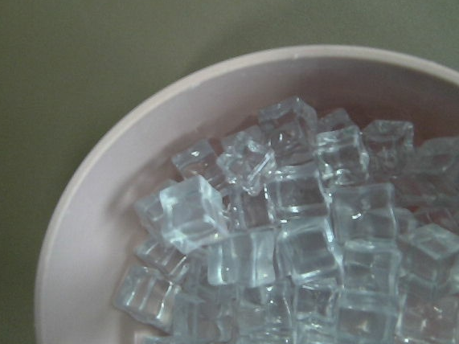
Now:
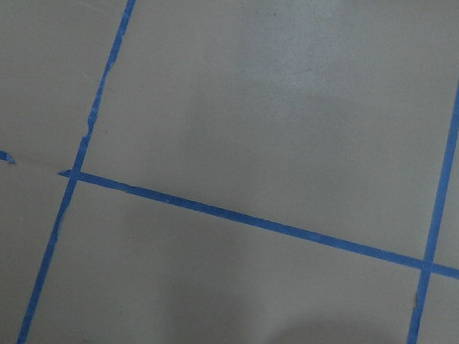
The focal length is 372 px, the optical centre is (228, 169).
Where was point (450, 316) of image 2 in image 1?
out of view
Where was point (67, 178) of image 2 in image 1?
out of view
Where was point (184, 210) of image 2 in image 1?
out of view
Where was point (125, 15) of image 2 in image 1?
out of view
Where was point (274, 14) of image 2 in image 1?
out of view
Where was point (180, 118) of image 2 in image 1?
out of view
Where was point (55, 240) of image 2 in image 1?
out of view
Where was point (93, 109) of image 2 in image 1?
out of view
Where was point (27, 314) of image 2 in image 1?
out of view
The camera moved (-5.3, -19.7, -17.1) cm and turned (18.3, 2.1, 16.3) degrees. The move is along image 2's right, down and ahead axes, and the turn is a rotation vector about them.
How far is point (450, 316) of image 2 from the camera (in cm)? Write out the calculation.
Same point in image 1: out of view, so can't triangulate
Depth ~ 38.7 cm
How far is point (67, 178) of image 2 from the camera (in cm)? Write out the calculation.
Same point in image 1: out of view, so can't triangulate
Depth ~ 42.9 cm
